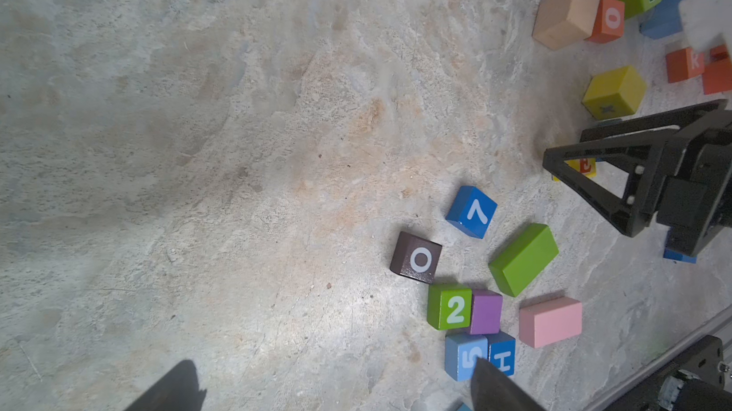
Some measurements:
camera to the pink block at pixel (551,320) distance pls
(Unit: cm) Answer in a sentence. The z-distance from the camera to the pink block at pixel (551,320) is 26 cm.
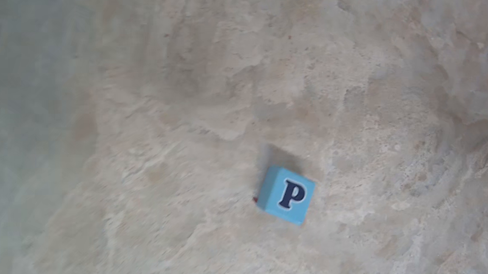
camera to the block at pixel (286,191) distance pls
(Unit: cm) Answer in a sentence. The z-distance from the camera to the block at pixel (286,191) is 18 cm.
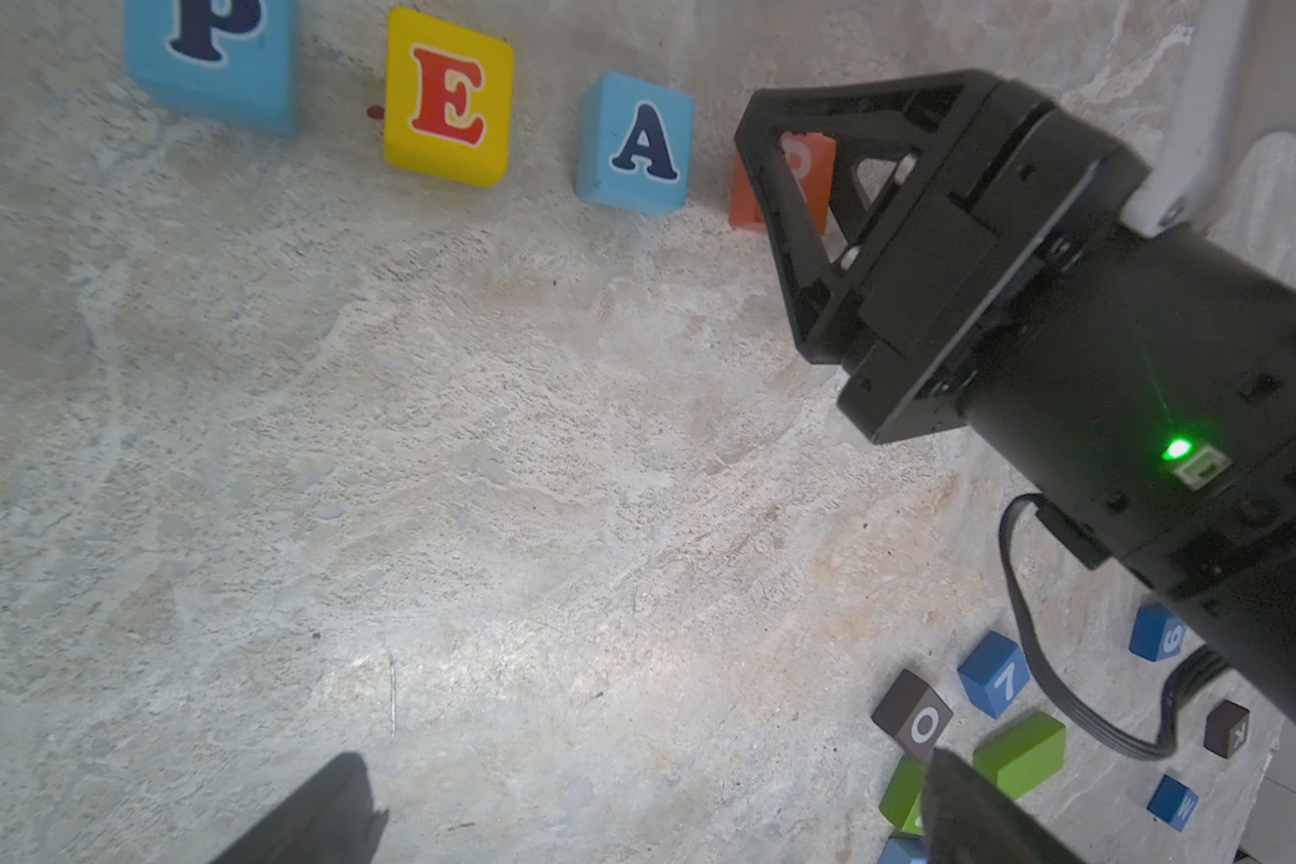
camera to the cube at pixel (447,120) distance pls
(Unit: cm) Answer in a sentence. The z-distance from the camera to the cube at pixel (447,120) is 14 cm.
